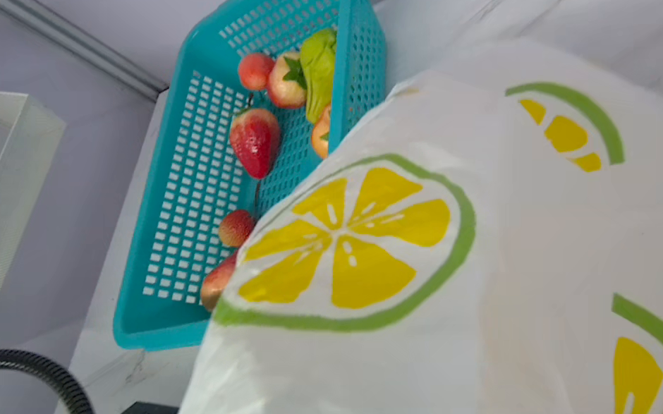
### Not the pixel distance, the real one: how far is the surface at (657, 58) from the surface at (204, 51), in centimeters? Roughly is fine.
48 centimeters

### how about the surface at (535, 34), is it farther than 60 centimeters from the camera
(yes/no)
no

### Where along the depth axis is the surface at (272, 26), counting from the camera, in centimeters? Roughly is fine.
55 centimeters

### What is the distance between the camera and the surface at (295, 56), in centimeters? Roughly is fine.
53 centimeters

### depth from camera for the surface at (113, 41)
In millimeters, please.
813 millimeters

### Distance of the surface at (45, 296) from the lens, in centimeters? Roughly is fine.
76 centimeters

